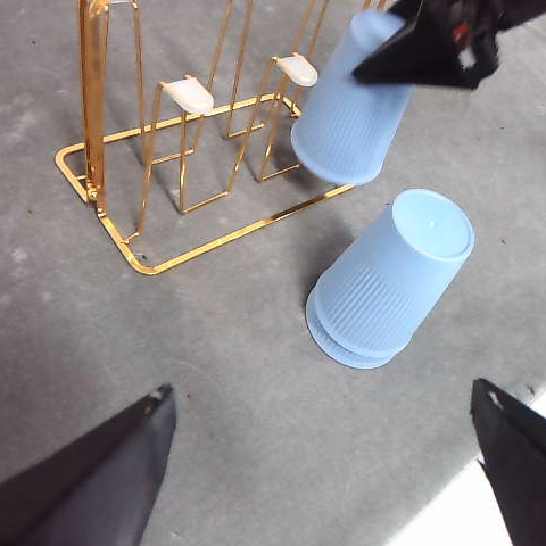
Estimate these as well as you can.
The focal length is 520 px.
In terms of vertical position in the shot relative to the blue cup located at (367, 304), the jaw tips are further down.
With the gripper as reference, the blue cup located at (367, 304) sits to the right.
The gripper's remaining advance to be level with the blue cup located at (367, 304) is 0.207 m.
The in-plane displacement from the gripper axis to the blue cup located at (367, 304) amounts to 0.027 m to the right and 0.067 m down.
